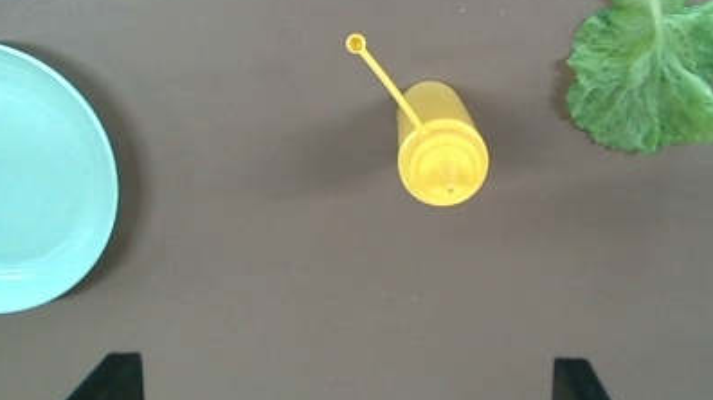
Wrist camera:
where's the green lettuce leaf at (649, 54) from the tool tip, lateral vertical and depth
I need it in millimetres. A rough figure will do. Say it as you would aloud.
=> right by one hundred eighty-three millimetres, up by sixty-seven millimetres and forward by three hundred eighteen millimetres
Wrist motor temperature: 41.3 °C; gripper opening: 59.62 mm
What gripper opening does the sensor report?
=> 59.62 mm
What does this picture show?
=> A yellow bottle with a capped strap lies between a light turquoise plate and a green lettuce leaf on a plain brownish-grey surface, with two dark gripper tips at the bottom edge.
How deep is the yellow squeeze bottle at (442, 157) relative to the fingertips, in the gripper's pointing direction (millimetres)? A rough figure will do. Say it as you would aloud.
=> one hundred ninety-five millimetres
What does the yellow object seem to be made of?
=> It seems to be made of plastic.
